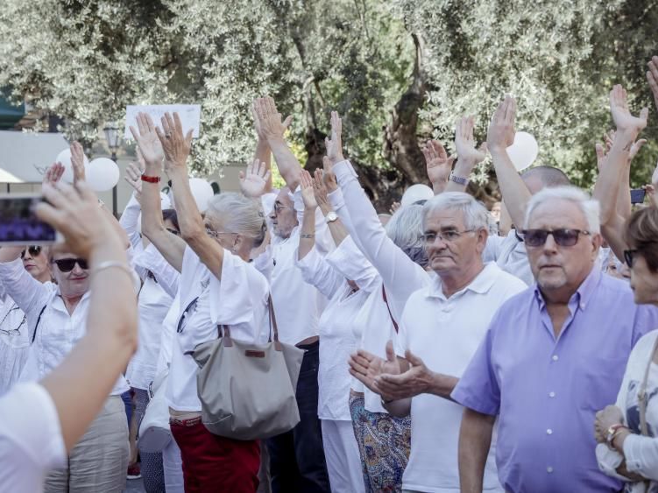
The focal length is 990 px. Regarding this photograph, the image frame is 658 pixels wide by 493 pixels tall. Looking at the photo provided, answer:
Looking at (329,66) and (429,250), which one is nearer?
(429,250)

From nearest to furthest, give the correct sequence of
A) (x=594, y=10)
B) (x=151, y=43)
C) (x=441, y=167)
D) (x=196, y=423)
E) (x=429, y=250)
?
(x=429, y=250) → (x=196, y=423) → (x=441, y=167) → (x=594, y=10) → (x=151, y=43)

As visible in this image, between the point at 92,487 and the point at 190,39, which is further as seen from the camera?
the point at 190,39

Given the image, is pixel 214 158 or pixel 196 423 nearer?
pixel 196 423

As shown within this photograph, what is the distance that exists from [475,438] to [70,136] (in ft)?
49.5

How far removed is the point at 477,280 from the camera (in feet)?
13.7

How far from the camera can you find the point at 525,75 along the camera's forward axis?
14.3 m

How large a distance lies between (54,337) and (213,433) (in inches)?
36.4

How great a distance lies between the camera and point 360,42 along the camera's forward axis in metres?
17.3

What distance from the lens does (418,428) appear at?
4114 millimetres

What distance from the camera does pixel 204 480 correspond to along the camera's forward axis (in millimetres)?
4936

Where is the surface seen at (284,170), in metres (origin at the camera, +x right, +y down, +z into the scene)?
(-0.28, -0.47, 6.16)

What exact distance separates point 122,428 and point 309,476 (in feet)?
6.69

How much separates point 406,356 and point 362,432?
1.26m

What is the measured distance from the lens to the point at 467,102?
14.8 meters

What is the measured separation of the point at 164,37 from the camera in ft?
55.4

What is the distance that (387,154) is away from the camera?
17769mm

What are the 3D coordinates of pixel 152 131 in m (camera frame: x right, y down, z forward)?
(-0.99, -0.64, 5.53)

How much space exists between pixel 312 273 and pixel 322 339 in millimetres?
424

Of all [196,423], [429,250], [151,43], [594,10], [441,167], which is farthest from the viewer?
[151,43]

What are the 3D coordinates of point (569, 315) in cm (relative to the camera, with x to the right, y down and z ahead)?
(85, 24, 350)

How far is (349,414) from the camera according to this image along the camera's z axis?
5762 millimetres

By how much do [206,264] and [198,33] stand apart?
37.7 ft
